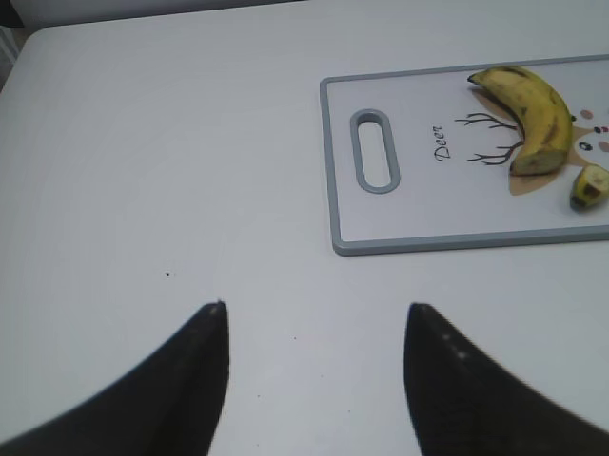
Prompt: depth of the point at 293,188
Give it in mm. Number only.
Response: 444

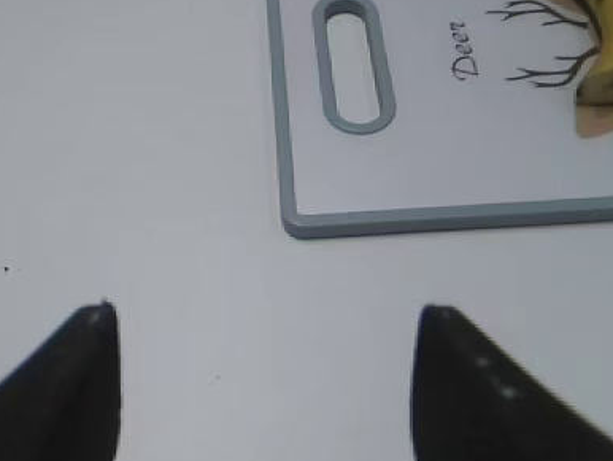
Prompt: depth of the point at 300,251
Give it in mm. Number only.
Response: 394

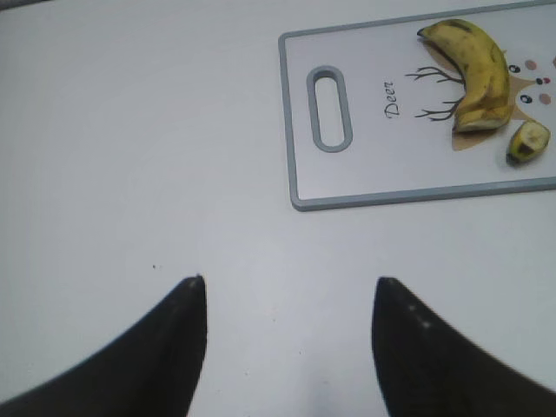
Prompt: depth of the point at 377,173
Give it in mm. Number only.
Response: 414

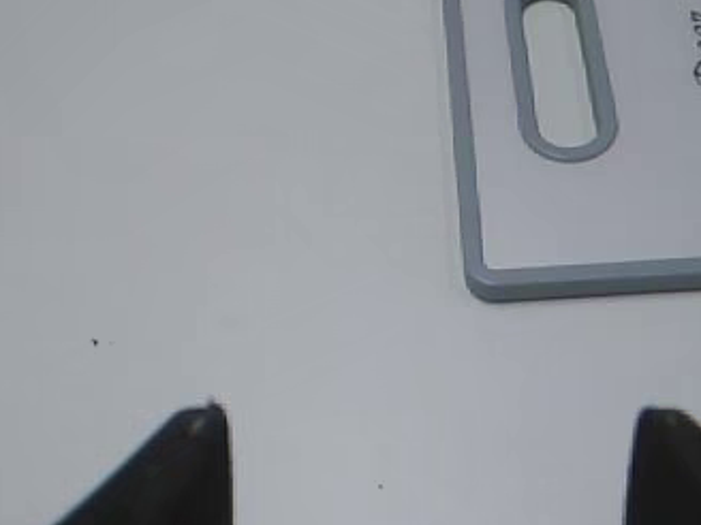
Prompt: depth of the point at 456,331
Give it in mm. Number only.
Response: 389

